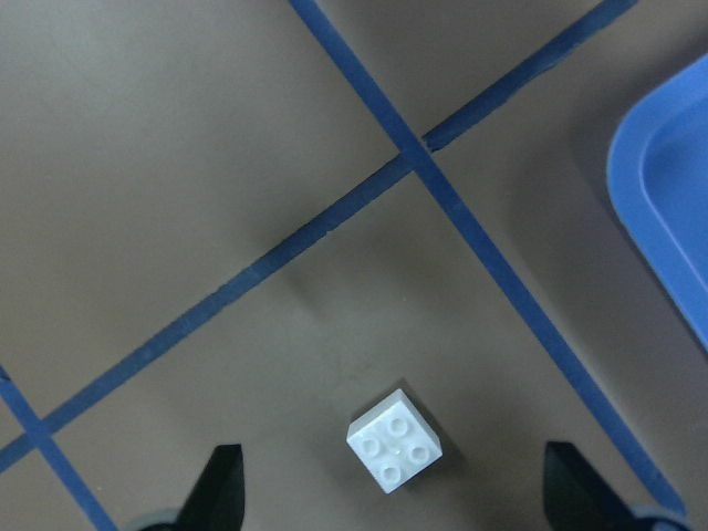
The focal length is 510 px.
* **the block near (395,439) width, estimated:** 3.4 cm.
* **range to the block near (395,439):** 23.0 cm.
